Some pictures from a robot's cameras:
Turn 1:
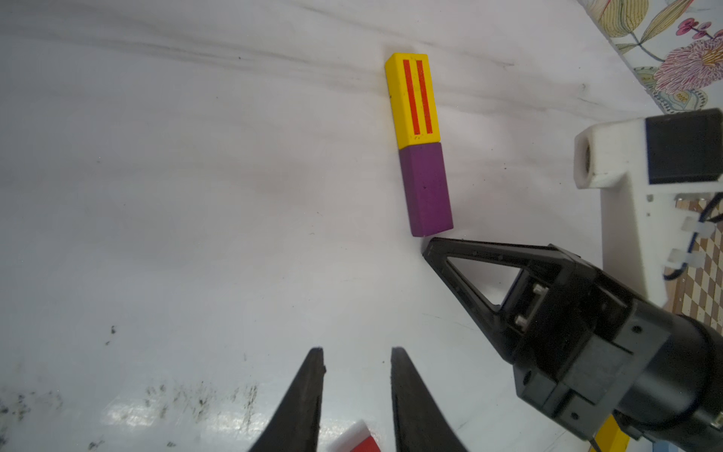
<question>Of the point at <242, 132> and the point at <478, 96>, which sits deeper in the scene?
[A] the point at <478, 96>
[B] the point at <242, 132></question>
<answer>[A]</answer>
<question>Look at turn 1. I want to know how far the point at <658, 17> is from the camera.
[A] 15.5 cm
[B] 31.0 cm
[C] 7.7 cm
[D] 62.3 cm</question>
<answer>[B]</answer>
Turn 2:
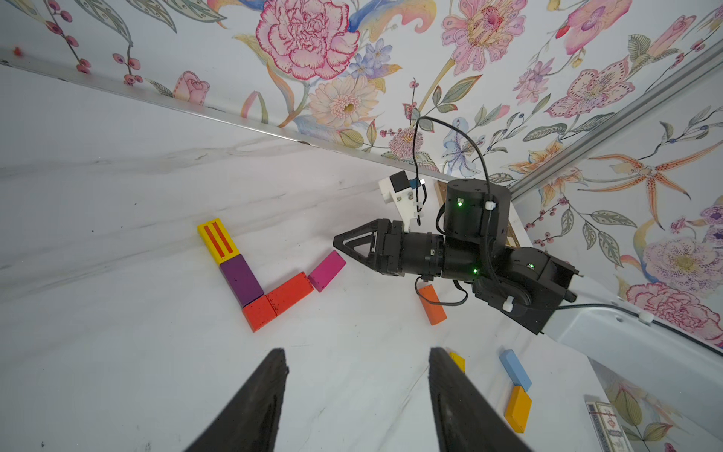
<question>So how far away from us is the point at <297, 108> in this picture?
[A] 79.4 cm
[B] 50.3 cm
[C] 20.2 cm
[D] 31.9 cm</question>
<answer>[B]</answer>
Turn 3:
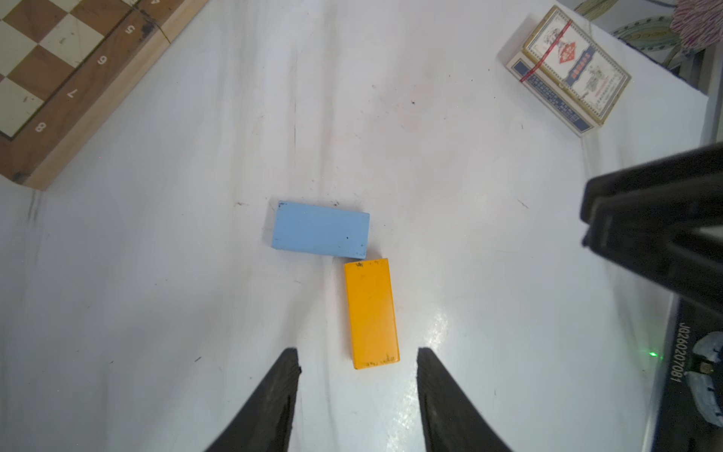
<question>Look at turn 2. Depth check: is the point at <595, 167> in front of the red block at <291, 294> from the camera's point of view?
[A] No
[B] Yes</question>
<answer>[A]</answer>
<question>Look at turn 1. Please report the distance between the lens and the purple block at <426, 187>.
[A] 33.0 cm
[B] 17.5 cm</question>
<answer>[B]</answer>
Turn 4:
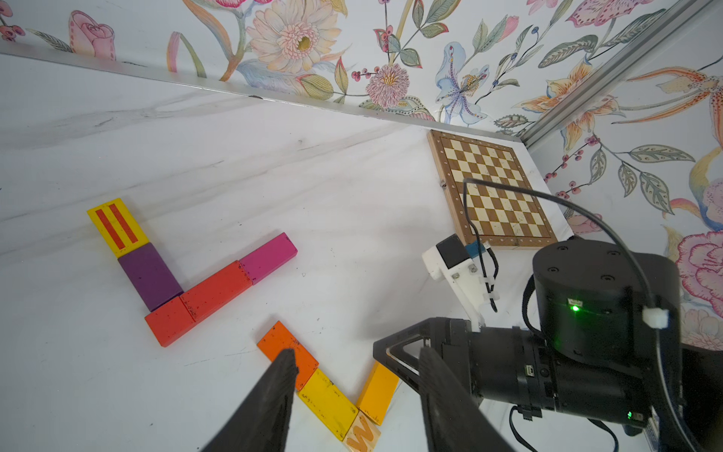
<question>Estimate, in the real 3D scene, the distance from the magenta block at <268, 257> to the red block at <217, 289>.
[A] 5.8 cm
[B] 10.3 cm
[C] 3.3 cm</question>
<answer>[A]</answer>
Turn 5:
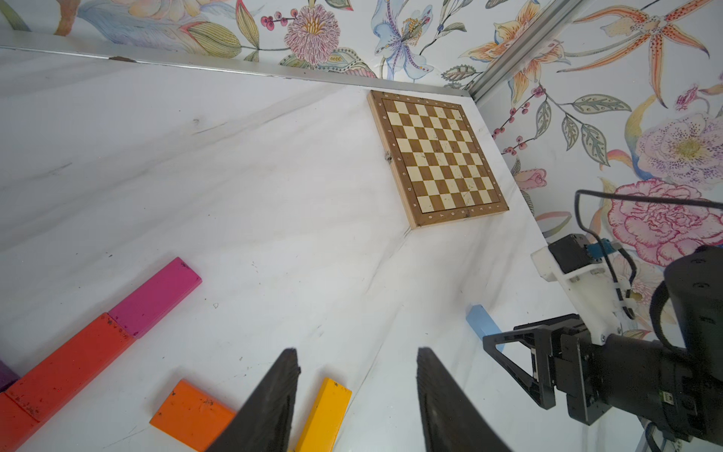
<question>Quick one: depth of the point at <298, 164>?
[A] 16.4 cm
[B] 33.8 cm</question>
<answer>[B]</answer>
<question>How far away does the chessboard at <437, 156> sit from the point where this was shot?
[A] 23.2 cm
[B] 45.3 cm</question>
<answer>[B]</answer>
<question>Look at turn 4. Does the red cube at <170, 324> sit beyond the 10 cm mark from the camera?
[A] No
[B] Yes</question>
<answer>[B]</answer>
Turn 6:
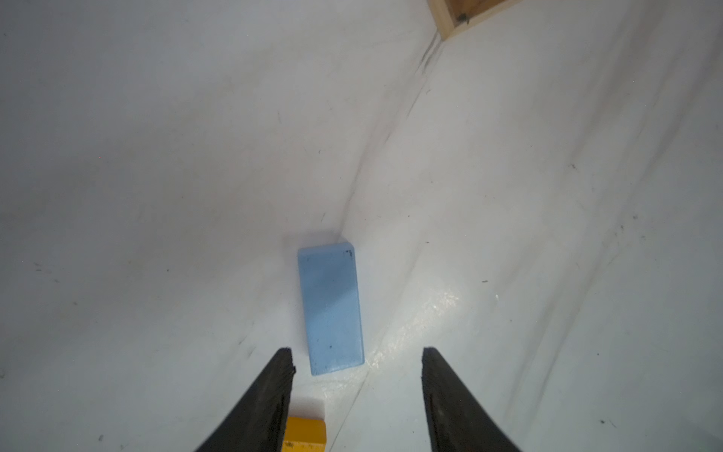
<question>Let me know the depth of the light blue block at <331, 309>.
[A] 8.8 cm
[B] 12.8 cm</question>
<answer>[B]</answer>
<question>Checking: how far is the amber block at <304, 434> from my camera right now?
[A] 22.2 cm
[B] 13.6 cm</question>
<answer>[B]</answer>
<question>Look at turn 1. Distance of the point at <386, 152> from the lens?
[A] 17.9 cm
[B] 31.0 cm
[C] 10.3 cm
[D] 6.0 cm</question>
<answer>[A]</answer>
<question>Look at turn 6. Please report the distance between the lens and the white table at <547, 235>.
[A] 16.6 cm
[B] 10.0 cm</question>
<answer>[A]</answer>
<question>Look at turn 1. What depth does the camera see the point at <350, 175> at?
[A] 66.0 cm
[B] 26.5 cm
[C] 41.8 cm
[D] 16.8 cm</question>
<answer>[D]</answer>
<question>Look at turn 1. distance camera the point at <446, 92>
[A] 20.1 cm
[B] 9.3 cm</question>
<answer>[A]</answer>
